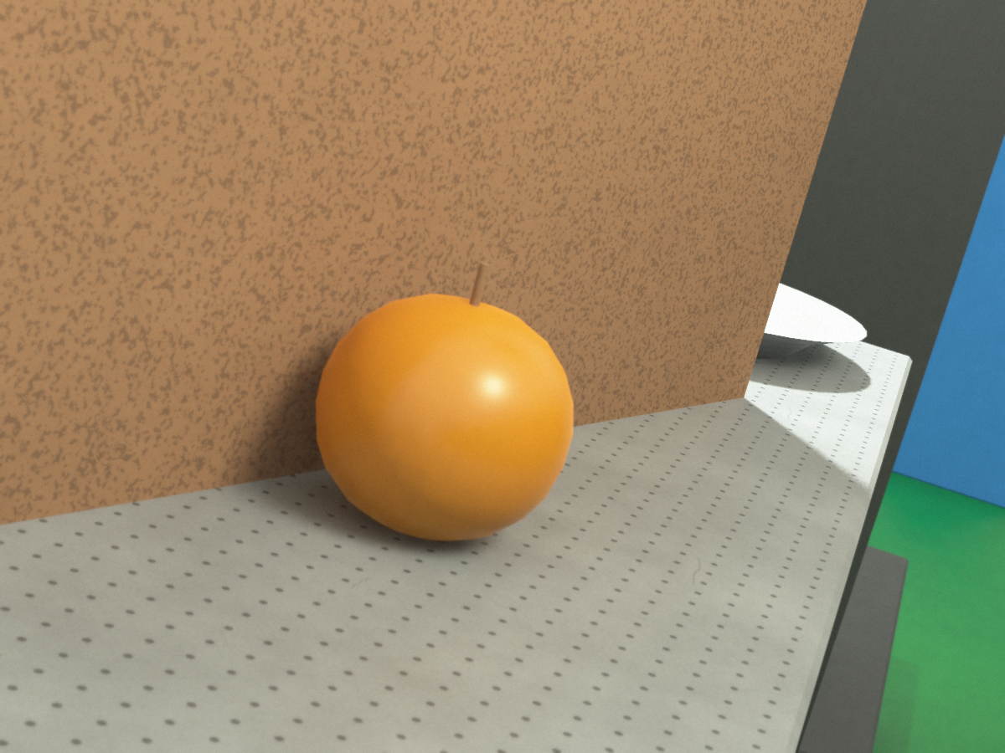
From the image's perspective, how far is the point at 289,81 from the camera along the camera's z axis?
39.0cm

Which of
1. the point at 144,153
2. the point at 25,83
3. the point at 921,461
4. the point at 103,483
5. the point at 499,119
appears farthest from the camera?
the point at 921,461

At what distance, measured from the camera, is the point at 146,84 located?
35.6 cm

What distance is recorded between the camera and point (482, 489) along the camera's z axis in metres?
0.400

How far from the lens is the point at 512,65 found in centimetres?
45.7

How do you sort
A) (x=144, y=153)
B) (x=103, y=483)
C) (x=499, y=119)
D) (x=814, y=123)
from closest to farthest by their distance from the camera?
(x=144, y=153)
(x=103, y=483)
(x=499, y=119)
(x=814, y=123)

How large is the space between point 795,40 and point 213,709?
35.0cm

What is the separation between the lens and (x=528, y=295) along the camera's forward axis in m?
0.504

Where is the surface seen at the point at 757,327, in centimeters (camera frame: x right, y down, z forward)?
(9.2, -1.8, 64.0)

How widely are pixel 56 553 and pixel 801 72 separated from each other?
0.333 meters

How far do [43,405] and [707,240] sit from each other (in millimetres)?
276

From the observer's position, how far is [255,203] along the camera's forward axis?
39.5cm

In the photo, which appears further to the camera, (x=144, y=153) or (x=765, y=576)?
(x=765, y=576)

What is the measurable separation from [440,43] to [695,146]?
0.476 ft

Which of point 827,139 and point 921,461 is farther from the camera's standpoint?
point 921,461

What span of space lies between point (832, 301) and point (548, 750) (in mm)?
738

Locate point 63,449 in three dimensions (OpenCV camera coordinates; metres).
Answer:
(-0.092, 0.015, 0.373)

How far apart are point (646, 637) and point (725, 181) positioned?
0.220 meters

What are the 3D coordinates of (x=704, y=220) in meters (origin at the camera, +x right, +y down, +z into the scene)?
(0.066, -0.051, 0.576)

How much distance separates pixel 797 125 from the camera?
0.607 meters

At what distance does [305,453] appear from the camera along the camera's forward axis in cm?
44.4

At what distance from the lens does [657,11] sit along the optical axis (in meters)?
0.505

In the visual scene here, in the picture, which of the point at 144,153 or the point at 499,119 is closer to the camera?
the point at 144,153
